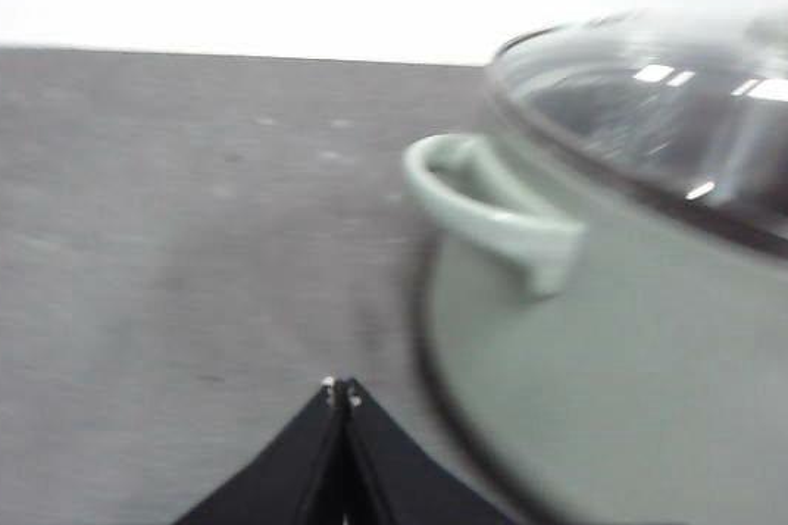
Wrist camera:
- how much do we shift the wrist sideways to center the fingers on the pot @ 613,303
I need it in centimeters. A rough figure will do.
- right 8 cm
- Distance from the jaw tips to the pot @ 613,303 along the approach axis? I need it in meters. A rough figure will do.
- approximately 0.08 m
